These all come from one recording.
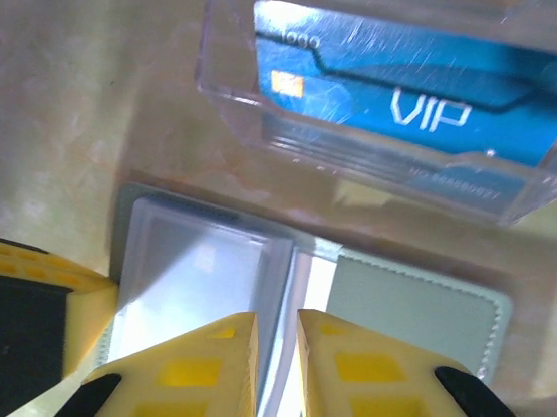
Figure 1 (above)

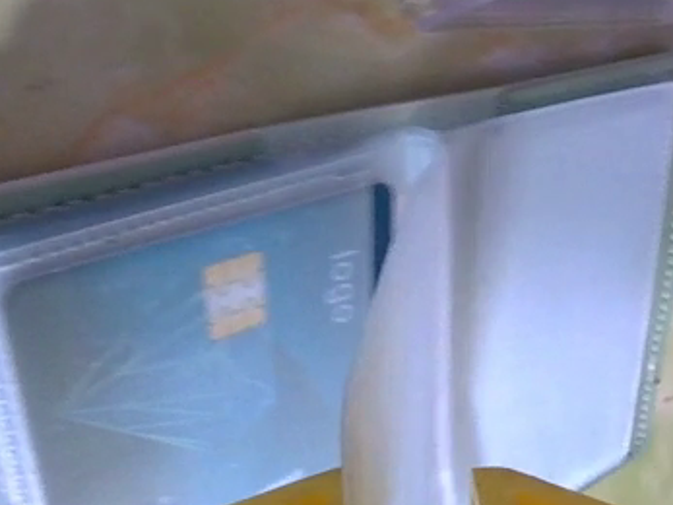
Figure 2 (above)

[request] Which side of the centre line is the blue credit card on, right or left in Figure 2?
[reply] left
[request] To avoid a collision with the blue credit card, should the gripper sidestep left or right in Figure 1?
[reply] left
